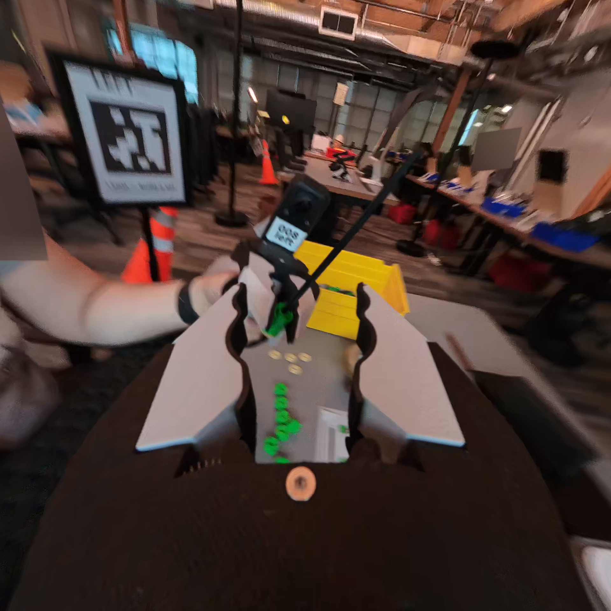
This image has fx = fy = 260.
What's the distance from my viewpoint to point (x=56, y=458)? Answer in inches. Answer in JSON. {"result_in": 9.6}
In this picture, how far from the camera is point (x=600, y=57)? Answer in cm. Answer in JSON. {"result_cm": 359.0}
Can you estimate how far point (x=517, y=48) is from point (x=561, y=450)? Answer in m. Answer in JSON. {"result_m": 3.241}
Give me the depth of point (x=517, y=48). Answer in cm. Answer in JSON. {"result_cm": 212.1}
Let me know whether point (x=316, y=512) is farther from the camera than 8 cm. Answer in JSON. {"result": false}
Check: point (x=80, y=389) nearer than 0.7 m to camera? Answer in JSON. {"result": true}
